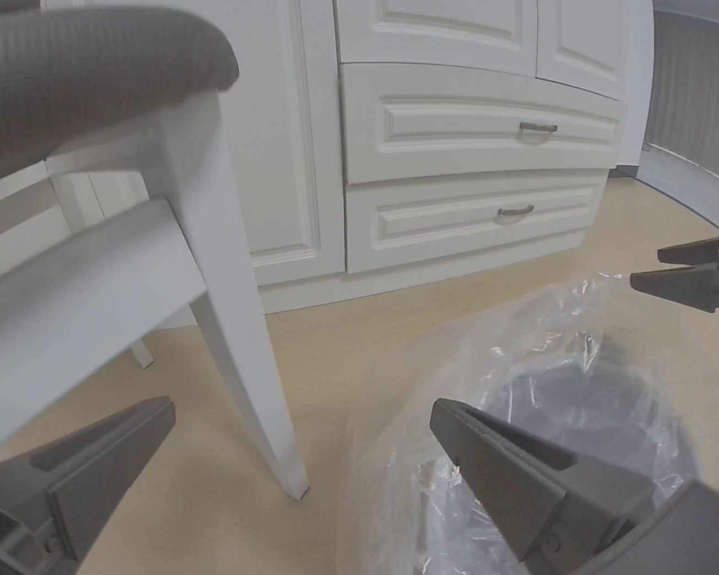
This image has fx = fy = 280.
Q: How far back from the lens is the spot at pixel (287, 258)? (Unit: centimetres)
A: 49.7 cm
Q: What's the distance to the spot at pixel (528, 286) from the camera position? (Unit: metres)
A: 0.670 m
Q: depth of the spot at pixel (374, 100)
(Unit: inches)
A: 14.4 in
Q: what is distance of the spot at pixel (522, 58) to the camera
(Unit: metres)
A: 0.399 m
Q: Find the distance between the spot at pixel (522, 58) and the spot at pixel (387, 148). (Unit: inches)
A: 13.0 in
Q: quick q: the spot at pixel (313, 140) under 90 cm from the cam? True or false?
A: true
